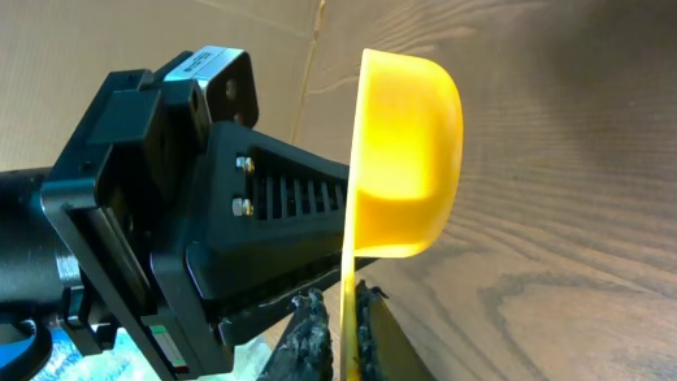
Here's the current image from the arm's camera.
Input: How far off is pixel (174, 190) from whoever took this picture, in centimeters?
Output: Roughly 12.6 cm
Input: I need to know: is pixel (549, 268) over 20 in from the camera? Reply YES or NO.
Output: NO
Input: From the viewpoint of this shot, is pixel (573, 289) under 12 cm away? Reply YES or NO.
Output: NO
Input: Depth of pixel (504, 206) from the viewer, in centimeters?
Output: Roughly 30.2 cm
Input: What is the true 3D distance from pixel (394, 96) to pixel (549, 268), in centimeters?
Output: Roughly 19.7 cm
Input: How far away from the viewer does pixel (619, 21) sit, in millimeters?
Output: Roughly 247 mm
